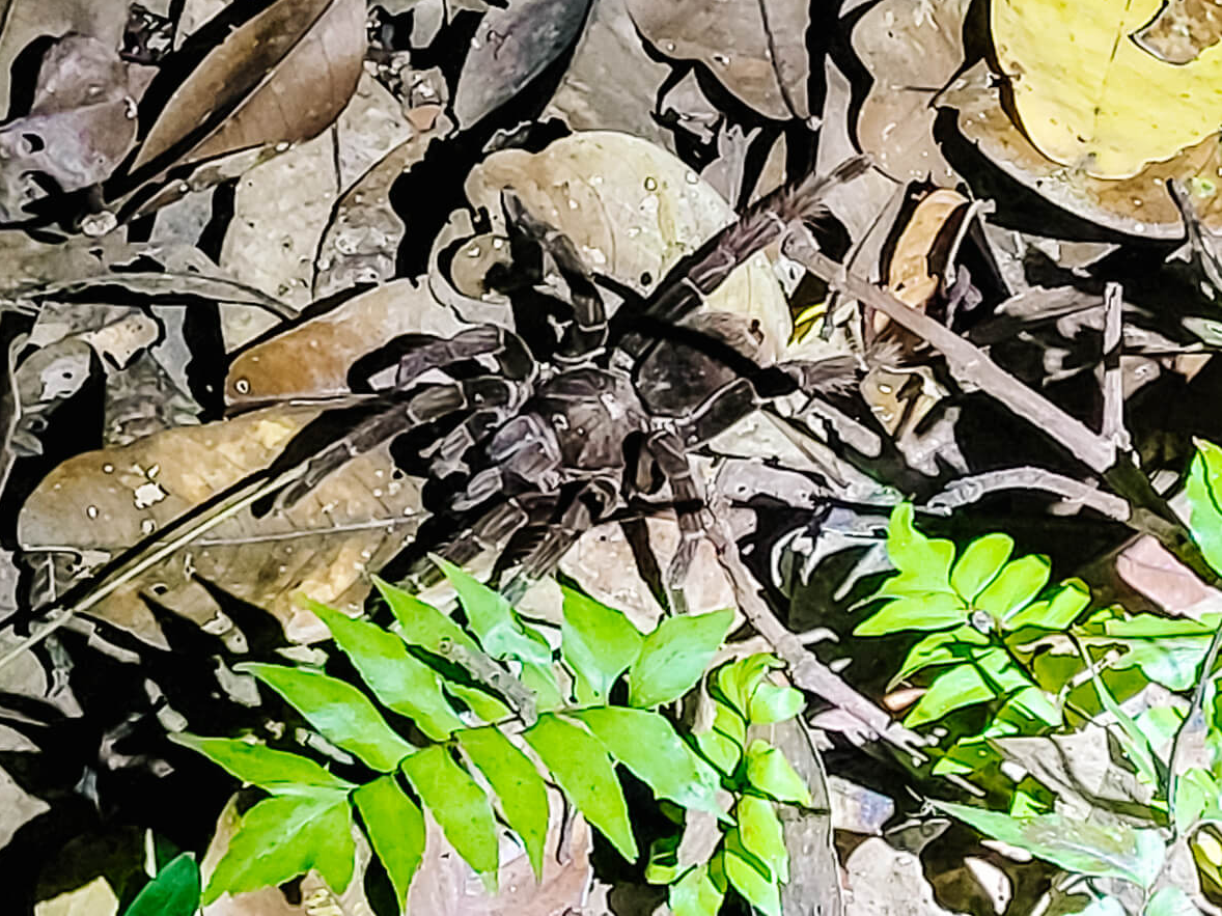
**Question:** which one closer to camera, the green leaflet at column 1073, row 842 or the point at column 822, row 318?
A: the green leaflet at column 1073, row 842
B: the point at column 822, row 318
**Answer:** A: the green leaflet at column 1073, row 842

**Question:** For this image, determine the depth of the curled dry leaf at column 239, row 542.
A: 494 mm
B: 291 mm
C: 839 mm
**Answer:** A: 494 mm

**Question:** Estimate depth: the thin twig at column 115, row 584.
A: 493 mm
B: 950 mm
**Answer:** A: 493 mm

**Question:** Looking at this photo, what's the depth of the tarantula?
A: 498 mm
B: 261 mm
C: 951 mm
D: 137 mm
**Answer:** A: 498 mm

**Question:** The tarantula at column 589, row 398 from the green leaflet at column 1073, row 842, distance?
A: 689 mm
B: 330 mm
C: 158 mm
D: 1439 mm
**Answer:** C: 158 mm

